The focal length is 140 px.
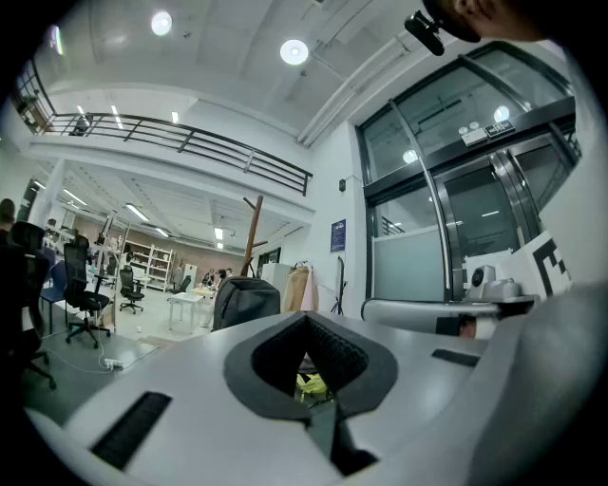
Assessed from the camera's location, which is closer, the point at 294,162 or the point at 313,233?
the point at 313,233

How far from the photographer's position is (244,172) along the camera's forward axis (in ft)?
8.101

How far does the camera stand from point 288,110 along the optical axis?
296.3cm

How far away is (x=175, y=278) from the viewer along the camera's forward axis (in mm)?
4760

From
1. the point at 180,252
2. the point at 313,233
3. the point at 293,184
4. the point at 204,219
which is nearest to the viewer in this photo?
the point at 313,233

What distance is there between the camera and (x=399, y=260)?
1.566 m

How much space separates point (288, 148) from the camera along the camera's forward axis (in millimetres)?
3210

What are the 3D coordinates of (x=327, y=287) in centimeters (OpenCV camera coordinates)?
(22.8, 43.8, 135.4)

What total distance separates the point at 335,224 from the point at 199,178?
2.265m

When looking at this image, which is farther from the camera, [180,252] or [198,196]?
[180,252]

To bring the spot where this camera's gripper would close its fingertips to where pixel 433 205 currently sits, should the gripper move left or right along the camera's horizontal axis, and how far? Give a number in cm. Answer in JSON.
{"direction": "right", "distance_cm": 138.2}

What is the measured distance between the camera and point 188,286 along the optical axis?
15.444 feet

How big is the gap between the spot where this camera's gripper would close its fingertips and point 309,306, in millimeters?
1448

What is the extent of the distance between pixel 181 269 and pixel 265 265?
461.9cm

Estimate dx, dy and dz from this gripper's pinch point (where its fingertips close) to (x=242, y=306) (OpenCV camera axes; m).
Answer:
(-0.253, 0.202, 0.411)

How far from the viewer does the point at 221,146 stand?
2279mm

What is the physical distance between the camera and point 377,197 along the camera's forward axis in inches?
77.73

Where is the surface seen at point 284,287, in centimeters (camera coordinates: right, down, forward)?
(-38.9, 90.0, 279.0)

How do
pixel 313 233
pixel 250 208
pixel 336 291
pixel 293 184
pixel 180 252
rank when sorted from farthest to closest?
1. pixel 180 252
2. pixel 293 184
3. pixel 313 233
4. pixel 250 208
5. pixel 336 291

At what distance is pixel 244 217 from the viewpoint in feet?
11.461

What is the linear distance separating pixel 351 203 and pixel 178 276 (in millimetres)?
6954

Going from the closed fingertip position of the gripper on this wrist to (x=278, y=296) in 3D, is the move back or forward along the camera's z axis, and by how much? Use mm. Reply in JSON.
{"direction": "forward", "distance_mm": 562}

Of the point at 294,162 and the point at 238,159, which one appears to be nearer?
the point at 238,159

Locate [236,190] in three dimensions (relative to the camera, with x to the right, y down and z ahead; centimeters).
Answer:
(-111.3, -85.8, 215.1)

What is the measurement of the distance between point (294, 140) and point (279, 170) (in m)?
1.358

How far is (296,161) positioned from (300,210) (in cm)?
143.0

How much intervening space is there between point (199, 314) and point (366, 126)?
6.241 metres
